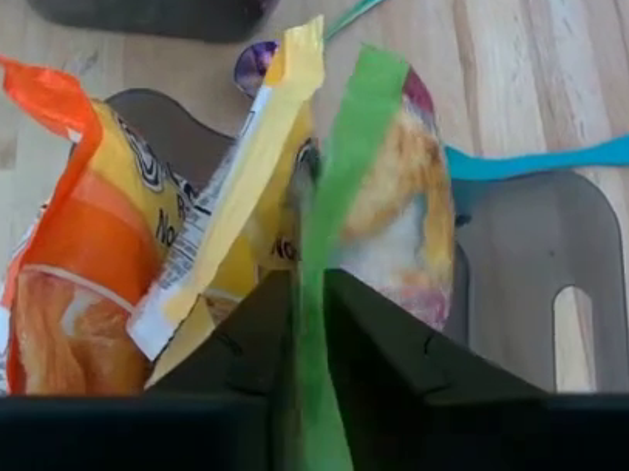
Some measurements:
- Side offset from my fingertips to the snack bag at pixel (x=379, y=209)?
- right 0.018 metres
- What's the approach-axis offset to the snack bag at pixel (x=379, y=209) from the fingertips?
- 0.010 metres
